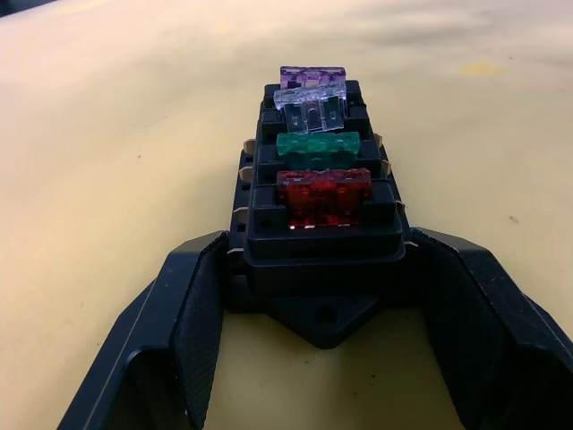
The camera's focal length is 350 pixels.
<question>Give the depth of the surface at (358,305) relative to the camera. Reply in plain English.</question>
<answer>About 8 centimeters from the camera.</answer>
<question>From the viewpoint of this shot, is the surface at (187,27) under 40 centimeters away? Return a boolean.</question>
<answer>True</answer>
<question>Checking: how far is the surface at (253,236) from the surface at (358,305)? Reply in plain English.</question>
<answer>About 3 centimeters.</answer>
<question>Taking depth into account, what's the distance between the surface at (307,298) and the surface at (191,262)? Reply in plain English.</question>
<answer>Roughly 3 centimeters in a straight line.</answer>
<question>Estimate the camera's range to the surface at (191,262). Reply in plain English.</question>
<answer>Depth: 7 centimeters.</answer>
